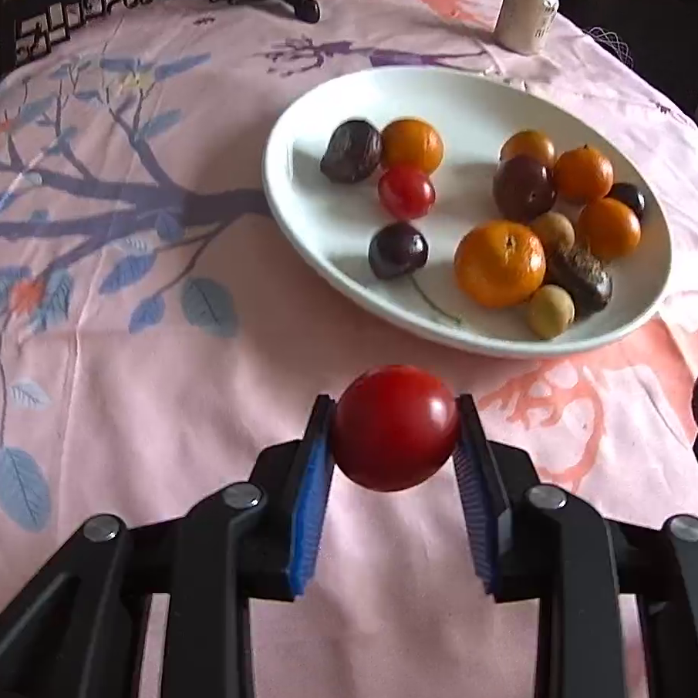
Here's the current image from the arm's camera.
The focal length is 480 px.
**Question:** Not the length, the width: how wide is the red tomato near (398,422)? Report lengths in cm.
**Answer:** 2.8 cm

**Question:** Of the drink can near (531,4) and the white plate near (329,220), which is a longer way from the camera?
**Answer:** the drink can

